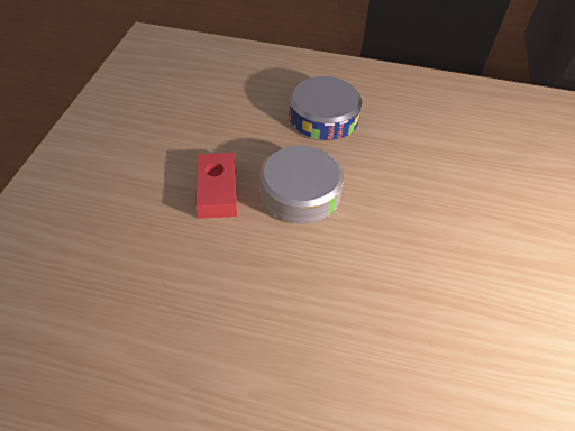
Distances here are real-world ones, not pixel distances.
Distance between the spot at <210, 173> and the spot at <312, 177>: 114 mm
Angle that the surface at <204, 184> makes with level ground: 0 deg
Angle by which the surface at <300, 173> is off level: 0 deg
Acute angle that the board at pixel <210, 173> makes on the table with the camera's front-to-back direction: 8 deg
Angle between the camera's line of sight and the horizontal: 51 deg
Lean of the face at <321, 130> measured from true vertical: 0 deg
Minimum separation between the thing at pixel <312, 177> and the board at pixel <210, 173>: 25 mm
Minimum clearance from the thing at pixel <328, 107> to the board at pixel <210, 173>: 88 mm
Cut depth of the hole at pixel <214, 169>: 12 mm
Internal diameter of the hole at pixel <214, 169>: 20 mm
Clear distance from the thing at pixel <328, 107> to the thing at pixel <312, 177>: 42 mm
